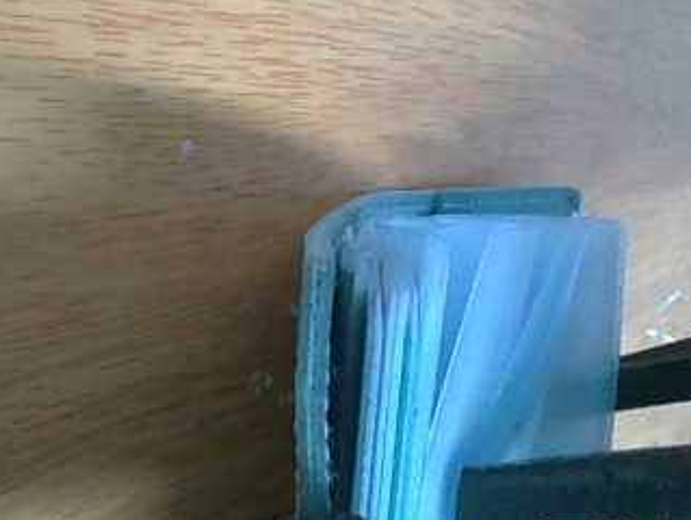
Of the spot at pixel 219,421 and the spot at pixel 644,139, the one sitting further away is the spot at pixel 644,139.
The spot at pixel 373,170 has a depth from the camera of 16.8 cm.
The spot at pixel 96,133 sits 11.5 cm from the camera.
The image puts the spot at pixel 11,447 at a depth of 11.2 cm.
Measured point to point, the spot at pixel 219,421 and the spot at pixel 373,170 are 5.8 cm apart.
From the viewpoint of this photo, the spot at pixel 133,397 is 12.8 cm away.
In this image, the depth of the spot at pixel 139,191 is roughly 12.2 cm.
